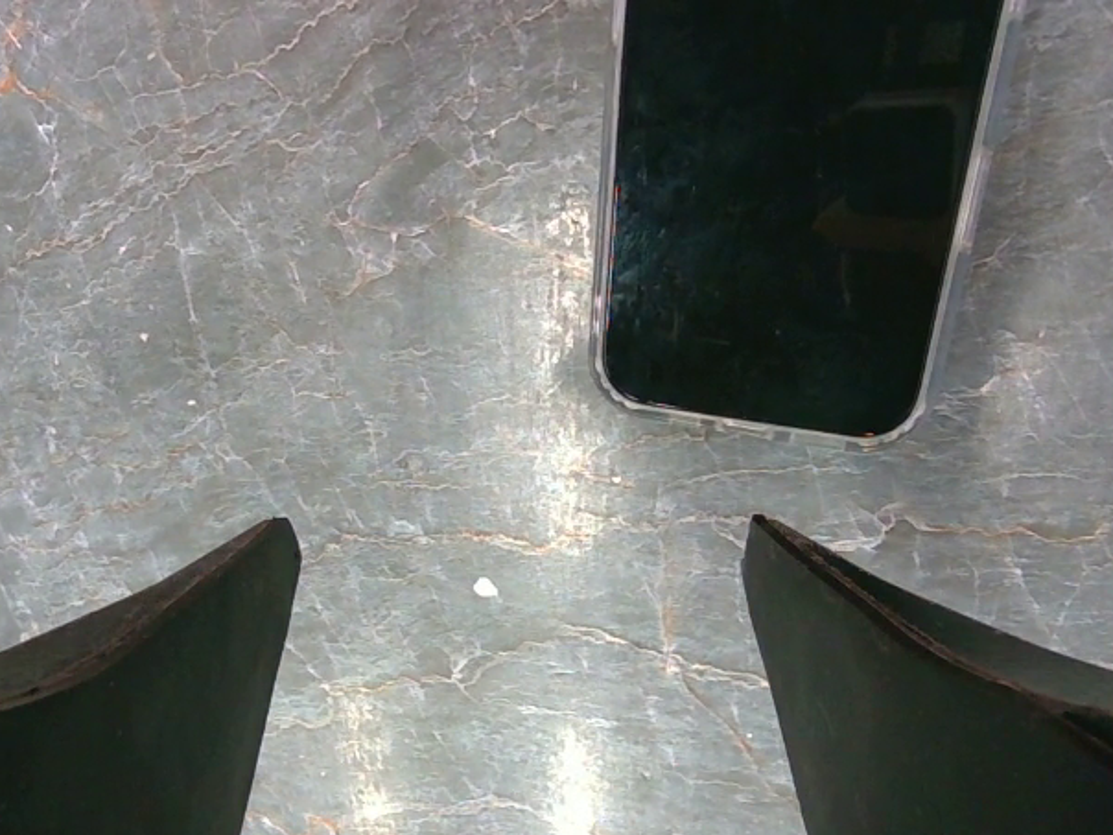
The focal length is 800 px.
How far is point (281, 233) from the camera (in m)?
0.223
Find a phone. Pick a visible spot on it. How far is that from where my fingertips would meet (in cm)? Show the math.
Where the fingertips would meet: pixel (518, 538), depth ≈ 14.9 cm
Phone: pixel (800, 109), depth ≈ 15.7 cm
Ahead = object depth - fingertip depth = 15.7 - 14.9 = 0.8 cm
Right of the fingertips ≈ 5.6 cm
Down from the fingertips ≈ -8.4 cm
Distance = √(ahead² + right² + down²) = √(0.8² + 5.6² + (-8.4)²) = 10.1 cm
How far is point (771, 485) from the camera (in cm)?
19.1
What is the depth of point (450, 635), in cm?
24.3
